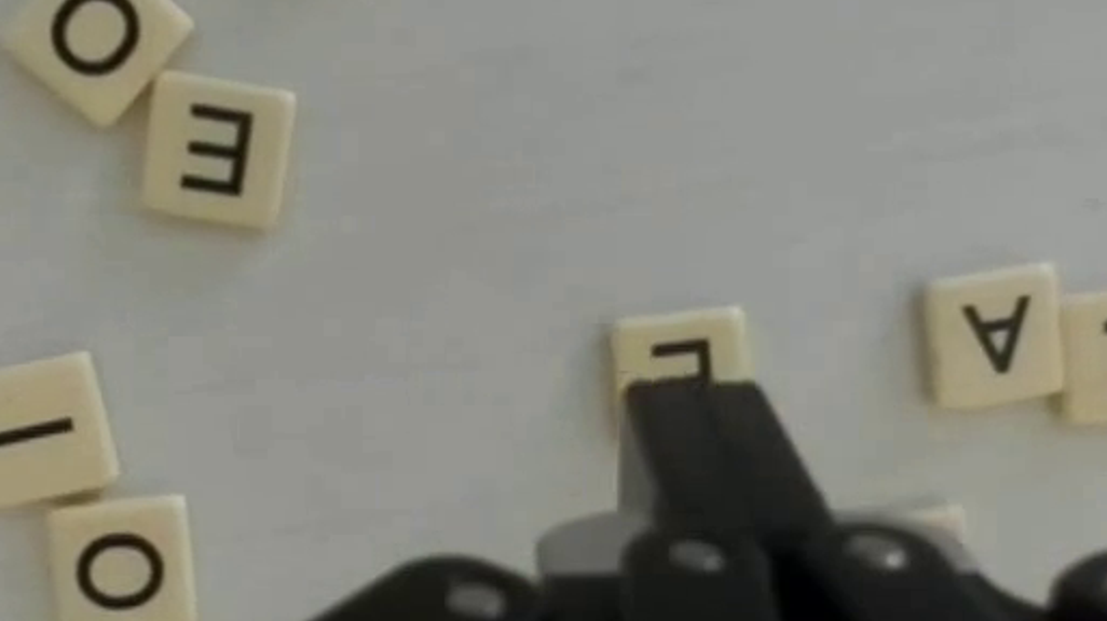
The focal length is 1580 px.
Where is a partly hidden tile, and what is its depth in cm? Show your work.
Position in the image: (682, 326)
Opposite edges: (607, 364), (748, 341)
Size in pixels = √((748 − 607)² + (364 − 341)²) = 143 px
Real size ≈ 2.0 cm
Distance from the camera = focal length × real size ÷ size in pixels = 1580 × 2.0 ÷ 143 = 22.1 cm
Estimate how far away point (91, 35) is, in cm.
20.6
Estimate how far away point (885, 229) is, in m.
0.22
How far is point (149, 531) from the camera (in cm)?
21.6
